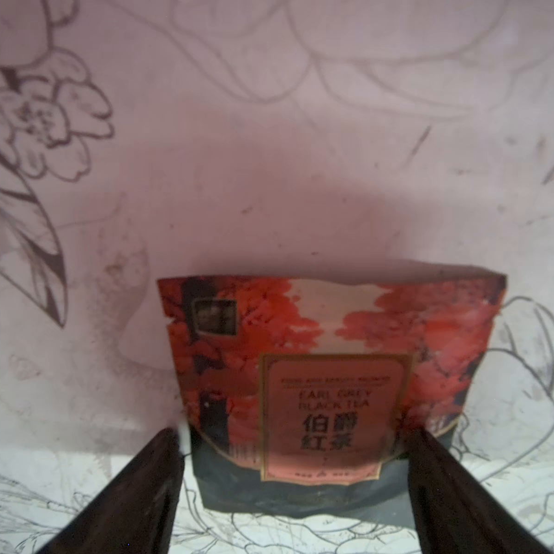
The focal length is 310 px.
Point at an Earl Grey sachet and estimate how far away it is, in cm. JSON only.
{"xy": [329, 384], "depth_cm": 7.9}
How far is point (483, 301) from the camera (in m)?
0.07
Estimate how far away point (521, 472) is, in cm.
10.3
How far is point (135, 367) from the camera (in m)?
0.09
